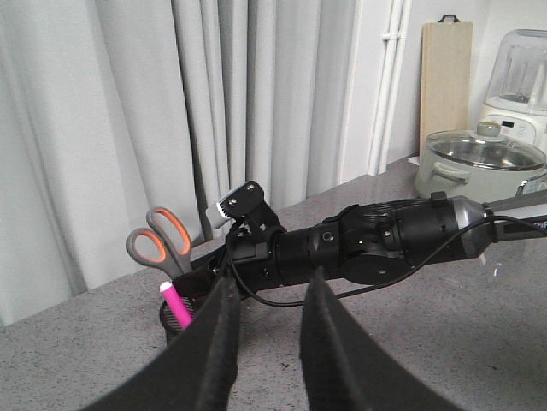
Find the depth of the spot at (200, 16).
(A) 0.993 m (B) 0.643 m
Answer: B
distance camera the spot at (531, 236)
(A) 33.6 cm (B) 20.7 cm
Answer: A
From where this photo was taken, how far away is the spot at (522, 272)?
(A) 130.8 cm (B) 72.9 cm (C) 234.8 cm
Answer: B
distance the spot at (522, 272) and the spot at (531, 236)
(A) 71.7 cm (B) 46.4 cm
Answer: B
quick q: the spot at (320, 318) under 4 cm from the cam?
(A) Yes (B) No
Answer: B
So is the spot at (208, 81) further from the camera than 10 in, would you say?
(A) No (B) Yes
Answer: B
